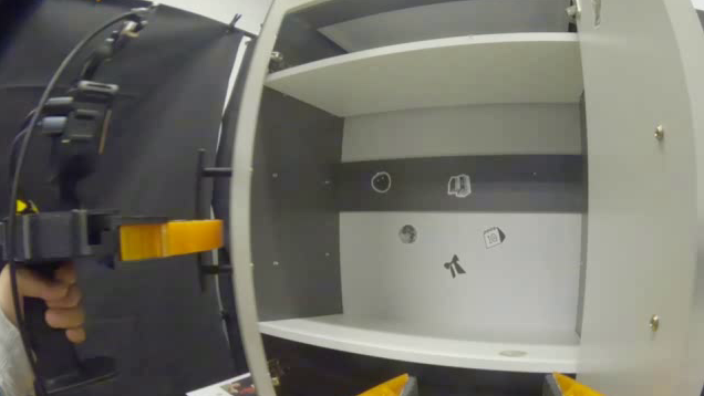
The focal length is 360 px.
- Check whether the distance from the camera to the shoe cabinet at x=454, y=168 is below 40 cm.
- No
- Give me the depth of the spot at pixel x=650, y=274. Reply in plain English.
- It's about 11.5 cm away.
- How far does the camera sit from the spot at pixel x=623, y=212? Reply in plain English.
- The depth is 16.9 cm.
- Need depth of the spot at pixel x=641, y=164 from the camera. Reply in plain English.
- About 13.5 cm from the camera.
